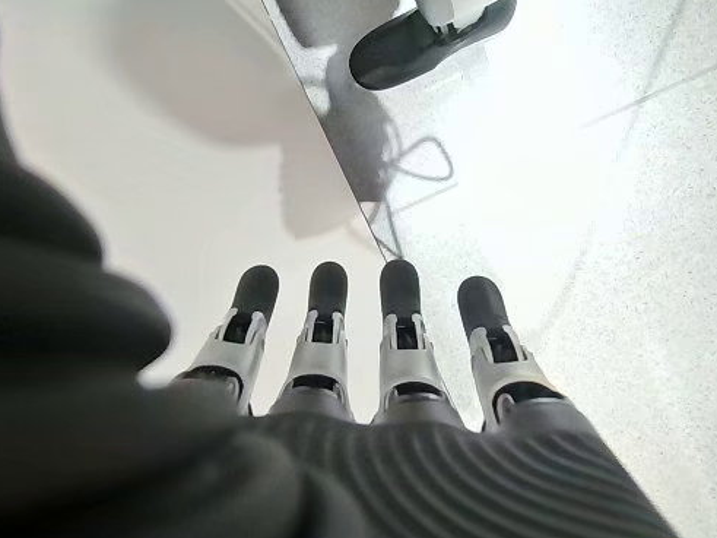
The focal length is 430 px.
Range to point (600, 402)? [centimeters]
Approximately 61.4 centimeters.

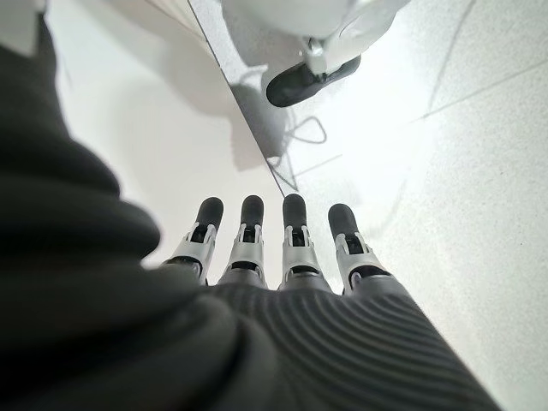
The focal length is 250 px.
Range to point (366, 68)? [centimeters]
Approximately 52.1 centimeters.

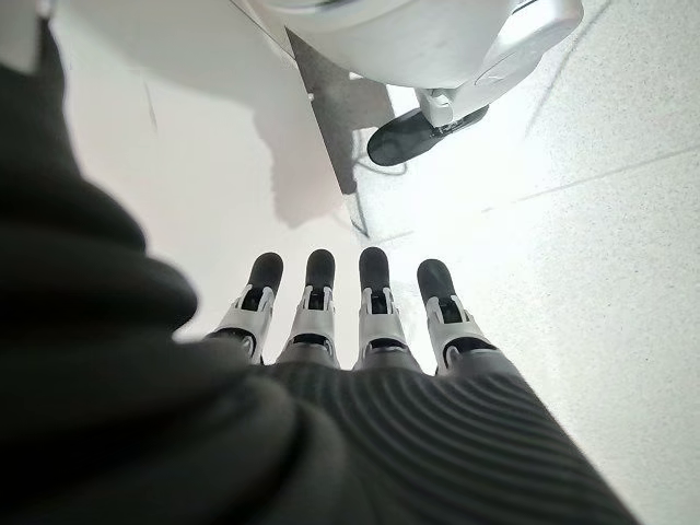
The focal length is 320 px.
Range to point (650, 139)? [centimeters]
Approximately 48.4 centimeters.

